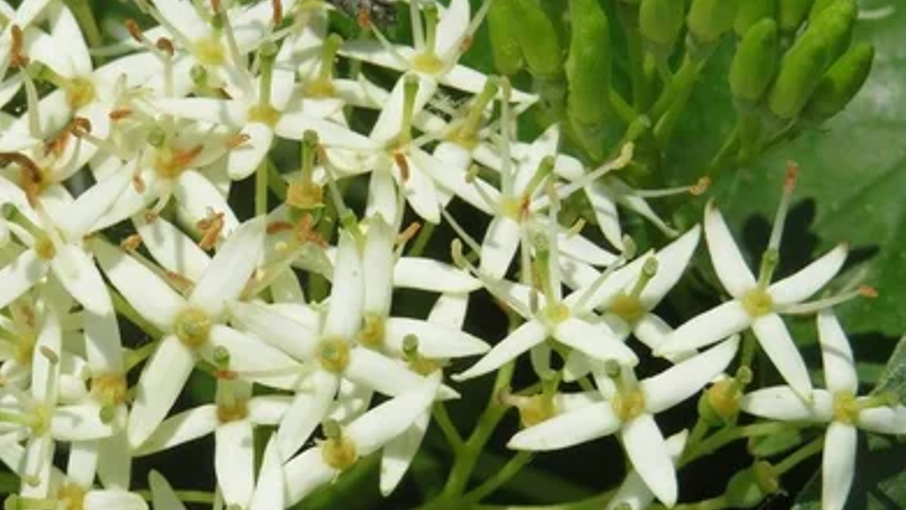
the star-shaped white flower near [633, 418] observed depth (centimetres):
14.7
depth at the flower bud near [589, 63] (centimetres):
15.1
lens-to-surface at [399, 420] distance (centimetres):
14.5
